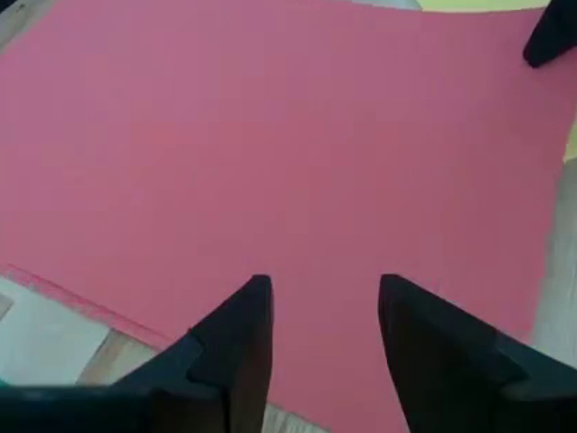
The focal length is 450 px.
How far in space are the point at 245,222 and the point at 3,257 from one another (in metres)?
0.109

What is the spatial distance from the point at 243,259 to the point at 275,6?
7.00 inches

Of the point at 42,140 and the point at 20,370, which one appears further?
the point at 42,140

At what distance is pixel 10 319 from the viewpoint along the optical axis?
0.616 feet

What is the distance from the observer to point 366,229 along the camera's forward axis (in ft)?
0.687

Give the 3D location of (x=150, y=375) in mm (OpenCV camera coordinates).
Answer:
(-18, 21, 59)

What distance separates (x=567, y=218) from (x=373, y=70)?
0.129 m

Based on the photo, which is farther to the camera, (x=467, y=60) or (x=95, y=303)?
(x=467, y=60)

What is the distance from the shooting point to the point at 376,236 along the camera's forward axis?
0.680ft

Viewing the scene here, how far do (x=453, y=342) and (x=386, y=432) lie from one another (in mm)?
114

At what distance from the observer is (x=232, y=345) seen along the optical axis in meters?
0.068

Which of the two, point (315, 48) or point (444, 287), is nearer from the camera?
point (444, 287)

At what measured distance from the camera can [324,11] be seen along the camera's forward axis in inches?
11.31

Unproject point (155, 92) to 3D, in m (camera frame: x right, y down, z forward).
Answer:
(-0.074, -0.069, 0.252)

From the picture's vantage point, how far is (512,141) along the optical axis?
235 mm

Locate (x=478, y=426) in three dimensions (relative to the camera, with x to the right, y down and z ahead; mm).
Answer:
(27, 30, 63)

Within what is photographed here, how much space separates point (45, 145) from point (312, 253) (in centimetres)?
15.0

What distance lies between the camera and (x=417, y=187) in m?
0.221

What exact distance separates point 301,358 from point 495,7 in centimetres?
25.9

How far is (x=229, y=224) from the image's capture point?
8.30 inches

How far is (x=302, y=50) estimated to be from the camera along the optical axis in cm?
27.0
